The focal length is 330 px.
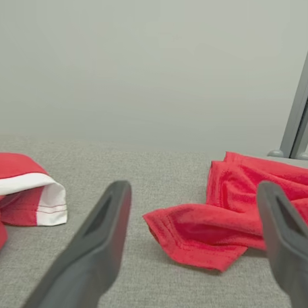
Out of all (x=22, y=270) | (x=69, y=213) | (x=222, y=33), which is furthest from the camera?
(x=222, y=33)

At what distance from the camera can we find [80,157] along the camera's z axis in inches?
16.50

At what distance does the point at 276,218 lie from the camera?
0.083 meters

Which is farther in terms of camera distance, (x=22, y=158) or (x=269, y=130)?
(x=269, y=130)

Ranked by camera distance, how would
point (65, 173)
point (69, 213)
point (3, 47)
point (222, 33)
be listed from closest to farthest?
point (69, 213) → point (65, 173) → point (222, 33) → point (3, 47)

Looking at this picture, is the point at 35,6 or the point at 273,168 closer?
the point at 273,168

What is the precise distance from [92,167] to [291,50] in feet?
1.581

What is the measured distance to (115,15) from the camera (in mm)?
660

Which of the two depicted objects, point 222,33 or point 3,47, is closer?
point 222,33

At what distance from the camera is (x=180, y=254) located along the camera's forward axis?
0.255 m

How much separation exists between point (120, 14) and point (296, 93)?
1.281 feet

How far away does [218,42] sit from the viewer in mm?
655

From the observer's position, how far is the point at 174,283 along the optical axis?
0.799 feet

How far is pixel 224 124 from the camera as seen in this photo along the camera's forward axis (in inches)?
28.90

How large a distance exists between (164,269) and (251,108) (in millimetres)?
533

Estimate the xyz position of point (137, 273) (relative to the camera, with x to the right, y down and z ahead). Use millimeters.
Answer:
(-13, 91, 252)

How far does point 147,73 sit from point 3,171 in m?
0.458

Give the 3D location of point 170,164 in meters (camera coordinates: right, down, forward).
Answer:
(0.020, 0.014, 0.408)

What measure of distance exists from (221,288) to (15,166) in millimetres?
202

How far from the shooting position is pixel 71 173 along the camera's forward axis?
38.2cm

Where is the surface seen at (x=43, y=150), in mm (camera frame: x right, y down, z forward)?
(-136, -3, 436)

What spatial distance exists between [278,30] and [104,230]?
65.7 cm

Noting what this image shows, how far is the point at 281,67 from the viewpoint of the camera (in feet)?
2.167
